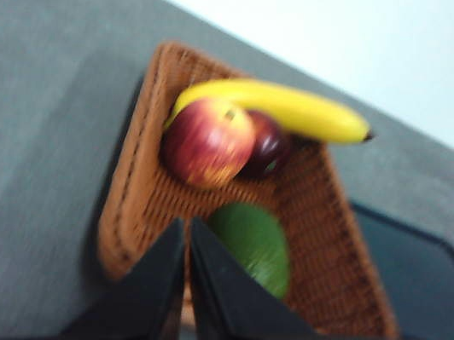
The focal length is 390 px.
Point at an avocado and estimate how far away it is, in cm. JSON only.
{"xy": [254, 244], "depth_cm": 24.0}
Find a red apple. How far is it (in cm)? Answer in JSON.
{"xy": [206, 141], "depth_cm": 29.4}
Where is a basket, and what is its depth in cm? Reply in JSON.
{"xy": [134, 177], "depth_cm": 22.9}
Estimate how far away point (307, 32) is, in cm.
69.6
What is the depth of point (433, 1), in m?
0.651
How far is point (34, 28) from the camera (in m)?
0.414
